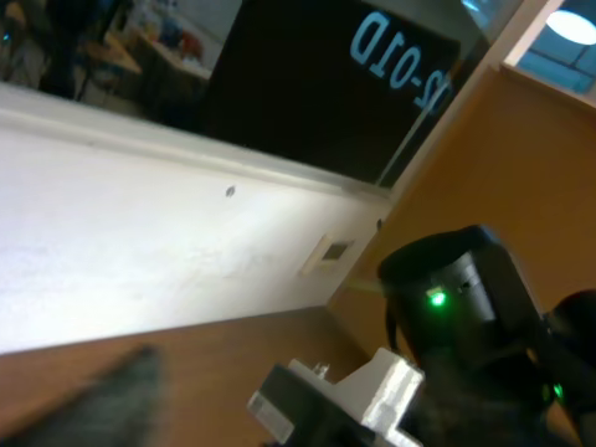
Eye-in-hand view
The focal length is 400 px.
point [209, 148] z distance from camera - 0.638 m
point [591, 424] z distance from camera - 0.184 m
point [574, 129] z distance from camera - 0.858 m
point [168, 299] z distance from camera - 0.761 m
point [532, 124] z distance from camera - 0.914 m
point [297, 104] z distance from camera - 0.752 m
